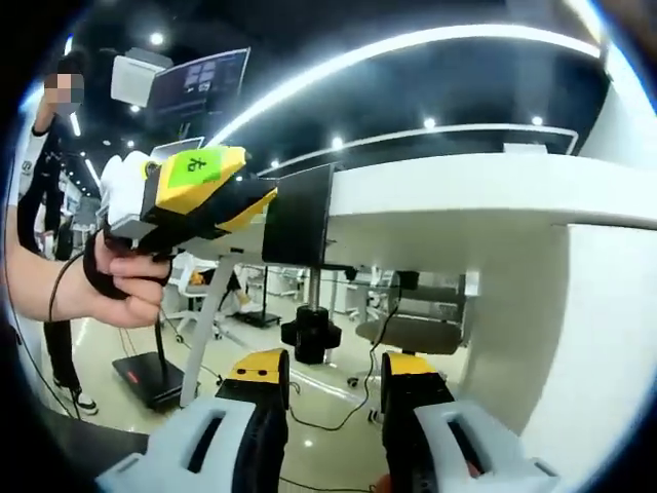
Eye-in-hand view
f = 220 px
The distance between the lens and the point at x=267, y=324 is 2.02 meters.
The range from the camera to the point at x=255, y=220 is 0.14 meters.
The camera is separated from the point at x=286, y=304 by 3.15 meters.
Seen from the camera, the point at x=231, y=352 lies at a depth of 1.26 meters.
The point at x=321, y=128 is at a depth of 3.26 meters.
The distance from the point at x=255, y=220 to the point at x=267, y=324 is 2.14 meters.
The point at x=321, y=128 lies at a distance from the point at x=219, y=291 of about 3.38 meters.
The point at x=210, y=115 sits 0.69 meters from the camera.
